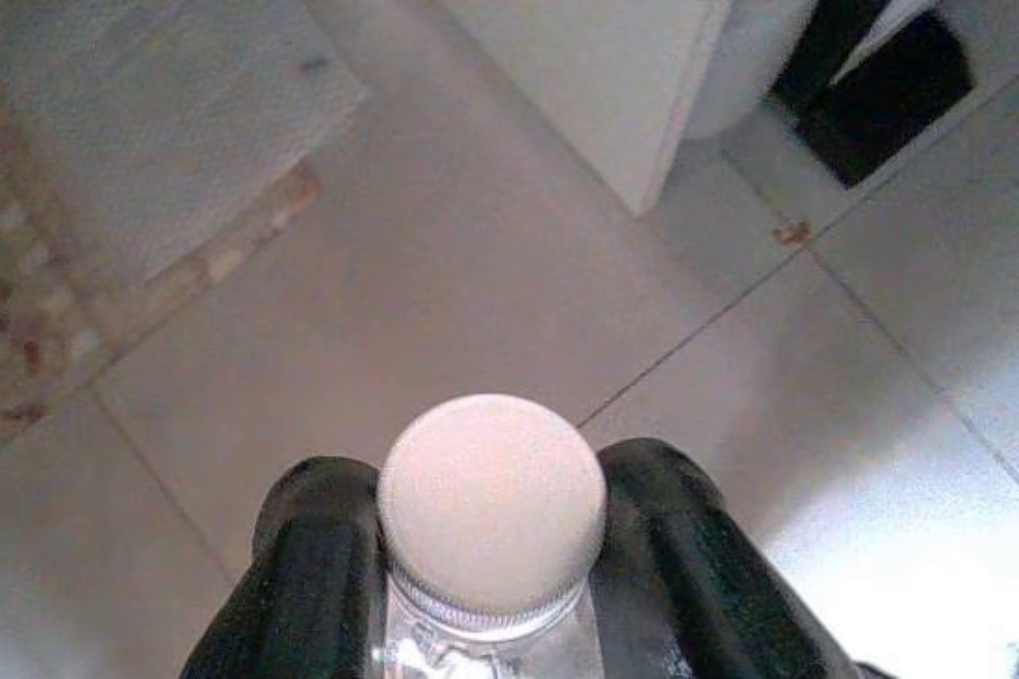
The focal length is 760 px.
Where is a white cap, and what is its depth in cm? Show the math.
Position in the image: (492, 486)
Endpoints: (491, 396), (491, 627)
Apparent size = 627 - 396 = 231 px
Real size ~ 2.7 cm
Depth = focal length * real size / apparent size = 760 * 2.7 / 231 = 8.9 cm
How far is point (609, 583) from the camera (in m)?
0.081
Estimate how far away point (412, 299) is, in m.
0.692
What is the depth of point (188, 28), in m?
0.738
